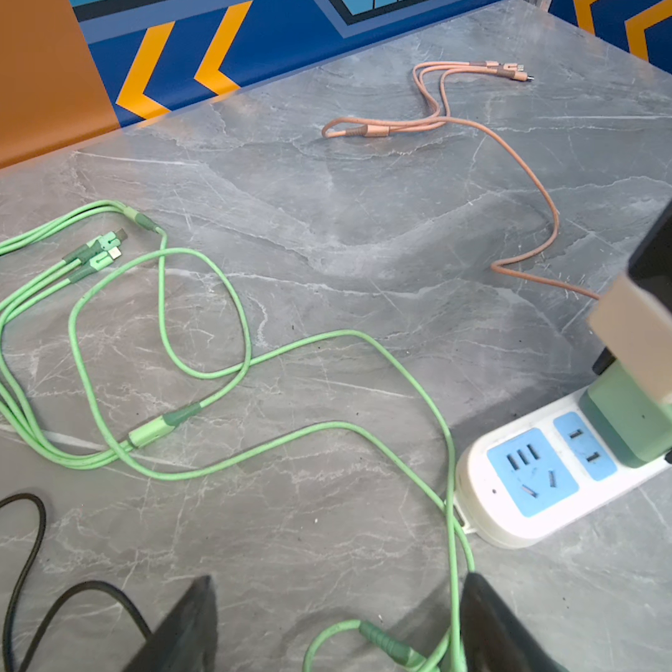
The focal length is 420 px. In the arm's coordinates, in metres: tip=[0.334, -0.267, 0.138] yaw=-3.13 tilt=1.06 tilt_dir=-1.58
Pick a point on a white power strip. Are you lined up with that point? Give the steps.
White power strip: pixel (539, 471)
Spot straight below the gripper: (334, 628)
Gap right in the image ≈ 0.101 m
Gap up in the image ≈ 0.061 m
Image right, in the arm's axes = (cos(yaw), sin(yaw)) = (cos(-3.13), sin(-3.13)) = (-1.000, -0.012)
Image up, in the arm's axes = (-sin(yaw), cos(yaw)) = (0.012, -1.000)
Move = gap right · image right + gap up · image up = 0.101 · (-1.000, -0.012) + 0.061 · (0.012, -1.000) = (-0.100, -0.062) m
New position = tip + move = (0.334, -0.267) + (-0.100, -0.062) = (0.234, -0.329) m
Length of the move = √((-0.100)² + (-0.062)²) = 0.118 m
Lined up (within 0.02 m)? 0.118 ≥ 0.02, so no
